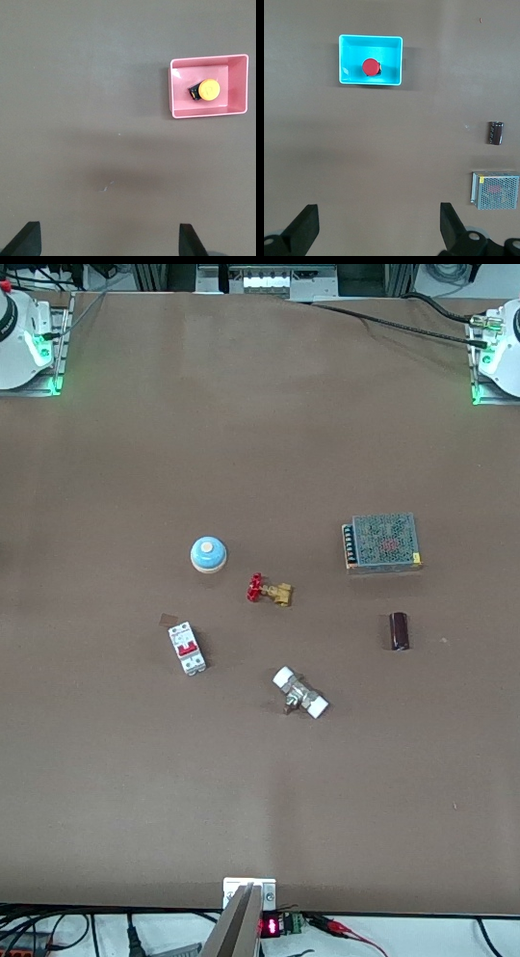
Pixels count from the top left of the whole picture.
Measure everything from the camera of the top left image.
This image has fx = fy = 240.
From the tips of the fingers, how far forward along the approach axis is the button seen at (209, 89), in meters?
~0.280 meters
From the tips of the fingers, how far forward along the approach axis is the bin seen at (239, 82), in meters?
~0.317 meters
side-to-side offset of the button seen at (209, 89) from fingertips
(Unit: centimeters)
16.2 centimeters right
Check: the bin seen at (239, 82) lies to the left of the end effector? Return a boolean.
false
